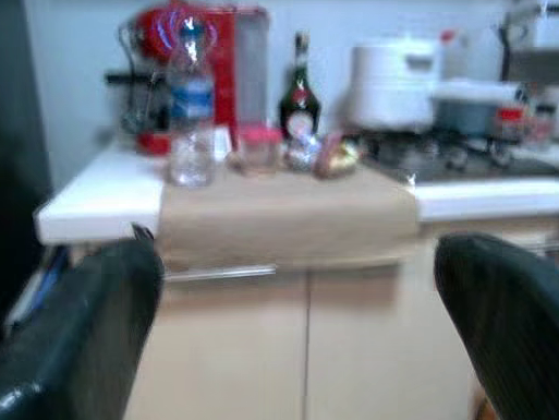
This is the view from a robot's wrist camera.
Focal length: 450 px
Operator: Find a beige cloth. Give the pixel, then the depth in meters.
Robot: (286, 208), 0.55 m
Operator: What's the range from the camera to the crumpled snack packet at (328, 157) (meters)? Round it.
Robot: Looks like 0.66 m.
Operator: Give a pixel on the small pink-lidded cup, and its distance along the optical axis in meters.
Robot: (262, 151), 0.68 m
Operator: What distance is the spot at pixel (495, 288) from the camera at (meters)? Round it.
Robot: The camera is 0.08 m from the spot at pixel (495, 288).
Operator: Find a red appliance. Give the pixel, then the depth in meters.
Robot: (221, 63), 0.82 m
